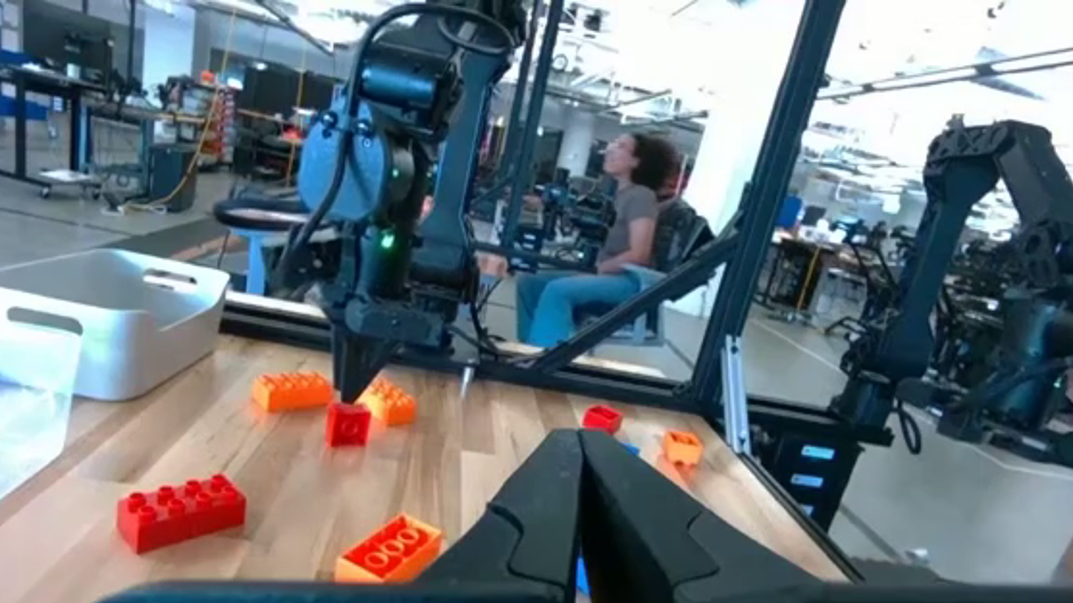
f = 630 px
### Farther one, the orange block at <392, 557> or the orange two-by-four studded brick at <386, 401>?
the orange two-by-four studded brick

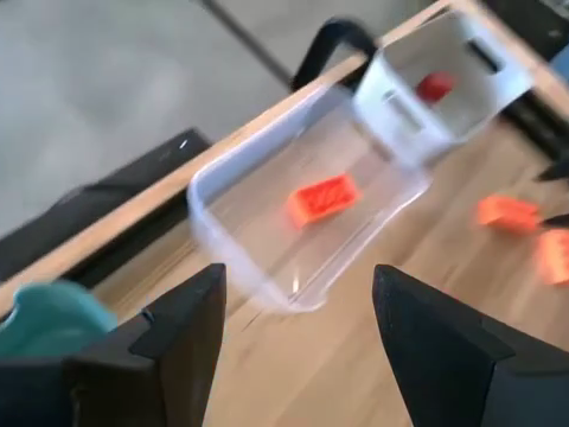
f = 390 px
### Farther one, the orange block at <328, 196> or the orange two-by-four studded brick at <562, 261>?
the orange two-by-four studded brick

